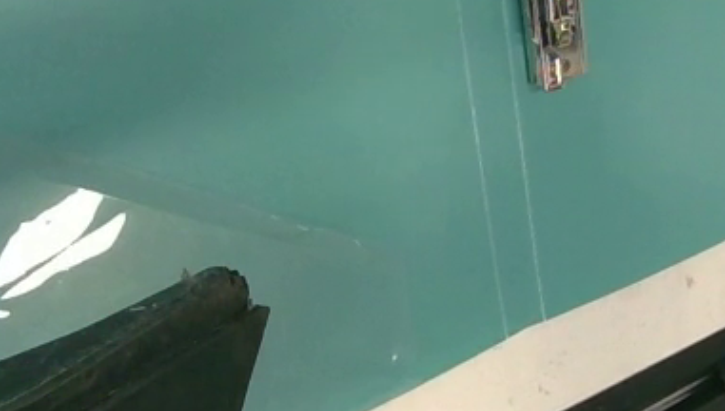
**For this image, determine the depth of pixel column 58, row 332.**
26.8 cm

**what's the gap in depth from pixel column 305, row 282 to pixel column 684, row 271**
9.5 cm

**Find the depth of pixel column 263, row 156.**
28.4 cm

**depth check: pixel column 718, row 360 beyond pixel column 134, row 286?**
yes

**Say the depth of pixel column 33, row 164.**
25.4 cm

